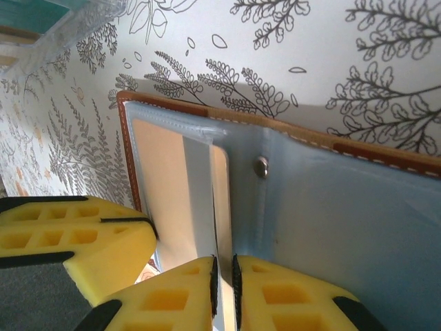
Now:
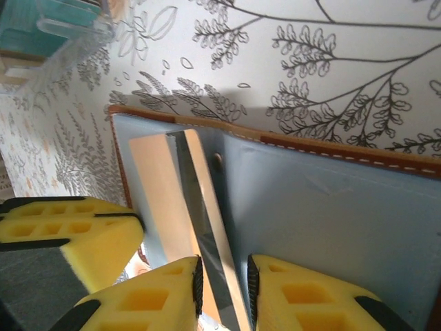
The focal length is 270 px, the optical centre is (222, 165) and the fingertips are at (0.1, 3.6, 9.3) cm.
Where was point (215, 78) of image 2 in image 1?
[257, 60]
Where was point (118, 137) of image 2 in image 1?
[129, 129]
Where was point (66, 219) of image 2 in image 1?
[67, 226]
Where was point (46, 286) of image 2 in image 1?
[46, 307]
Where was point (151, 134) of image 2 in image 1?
[173, 126]
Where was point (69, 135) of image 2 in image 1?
[65, 123]
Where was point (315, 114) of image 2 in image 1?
[400, 109]
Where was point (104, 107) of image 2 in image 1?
[109, 93]
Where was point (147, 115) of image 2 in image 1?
[168, 105]
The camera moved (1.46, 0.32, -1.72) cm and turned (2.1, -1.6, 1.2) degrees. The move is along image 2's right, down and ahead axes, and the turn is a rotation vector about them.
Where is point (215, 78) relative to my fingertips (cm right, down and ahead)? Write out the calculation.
Match in image 1: (257, 60)
Lens distortion: small
Corrected for the turn = (257, 60) rotated by (-2.1, 1.6, -1.2) degrees = (262, 70)
Shift in x = 262 − 215 = 47 px
Pixels from centre = 262 − 222 = 40 px
Depth = (focal length × move right − pixels from centre × move ahead) ÷ shift = (270 × 1.46 − 40 × (-1.72)) ÷ 47 = (394.2 − (-68.8)) ÷ 47 = 463 ÷ 47 = 9.9 cm
Right of the camera = (x − centre x) × depth ÷ focal length = (215 − 222) × 9.9 ÷ 270 = -0.3 cm
Down from the camera = (y − centre y) × depth ÷ focal length = (78 − 165) × 9.9 ÷ 270 = -3.2 cm
From the fingertips = (right, down, depth) − fingertips = (-0.3, -3.2, 9.9) − (0.1, 3.6, 9.3) = (-0.4, -6.8, 0.6) cm
If I closed now, would that point be between the fingertips? no
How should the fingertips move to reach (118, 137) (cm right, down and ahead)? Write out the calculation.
Match in image 1: (129, 129)
Lens distortion: small
Corrected for the turn = (129, 129) rotated by (-2.1, 1.6, -1.2) degrees = (137, 141)
Shift in x = 137 − 118 = 19 px
Pixels from centre = 137 − 222 = -85 px
Depth = (focal length × move right − pixels from centre × move ahead) ÷ shift = (270 × 1.46 − (-85) × (-1.72)) ÷ 19 = (394.2 − 146.2) ÷ 19 = 248 ÷ 19 = 13.1 cm
Right of the camera = (x − centre x) × depth ÷ focal length = (118 − 222) × 13.1 ÷ 270 = -5.0 cm
Down from the camera = (y − centre y) × depth ÷ focal length = (137 − 165) × 13.1 ÷ 270 = -1.4 cm
From the fingertips = (right, down, depth) − fingertips = (-5.0, -1.4, 13.1) − (0.1, 3.6, 9.3) = (-5.1, -5.0, 3.8) cm
If I closed now, would that point be between the fingertips? no
